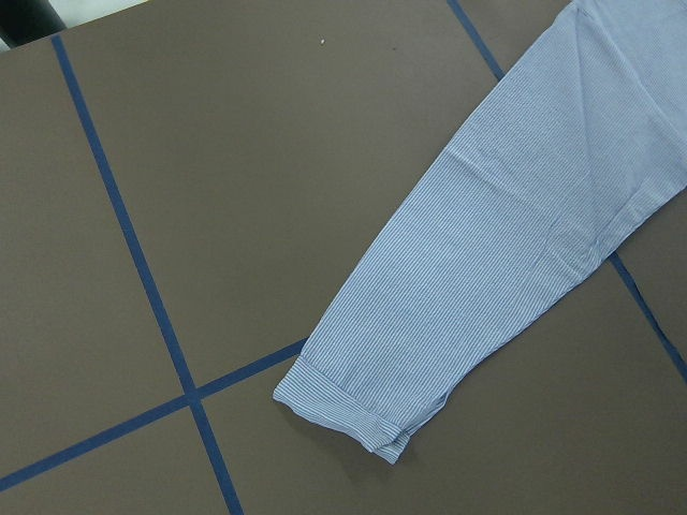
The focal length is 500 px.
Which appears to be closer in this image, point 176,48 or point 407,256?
point 407,256

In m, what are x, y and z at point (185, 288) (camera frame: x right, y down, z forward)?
(-0.144, 0.025, 0.451)

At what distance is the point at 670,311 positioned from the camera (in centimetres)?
46.3

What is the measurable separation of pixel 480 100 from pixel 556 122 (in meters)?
0.080

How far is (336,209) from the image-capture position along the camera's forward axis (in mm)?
477

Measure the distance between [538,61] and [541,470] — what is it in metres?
0.403

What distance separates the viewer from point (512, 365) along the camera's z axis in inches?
17.50

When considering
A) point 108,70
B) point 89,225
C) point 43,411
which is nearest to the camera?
point 43,411

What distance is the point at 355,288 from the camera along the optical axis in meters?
0.455

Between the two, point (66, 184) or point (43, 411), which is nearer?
point (43, 411)

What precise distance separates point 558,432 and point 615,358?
0.087 meters

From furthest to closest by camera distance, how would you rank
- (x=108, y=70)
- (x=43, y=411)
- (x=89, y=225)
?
1. (x=108, y=70)
2. (x=89, y=225)
3. (x=43, y=411)

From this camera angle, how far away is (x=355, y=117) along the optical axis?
50.3 centimetres

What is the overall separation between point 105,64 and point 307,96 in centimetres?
20.8

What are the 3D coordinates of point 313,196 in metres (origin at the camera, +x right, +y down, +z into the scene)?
(-0.029, -0.061, 0.479)

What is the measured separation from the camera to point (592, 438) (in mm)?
430

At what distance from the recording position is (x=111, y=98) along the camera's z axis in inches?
19.63

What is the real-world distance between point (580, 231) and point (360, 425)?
0.909ft

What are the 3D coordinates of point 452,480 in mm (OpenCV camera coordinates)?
(91, 184, 418)

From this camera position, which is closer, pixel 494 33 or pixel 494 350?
pixel 494 350

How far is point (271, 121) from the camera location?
1.635 ft

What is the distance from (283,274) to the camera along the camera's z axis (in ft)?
1.504

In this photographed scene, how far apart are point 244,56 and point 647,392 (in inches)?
19.80
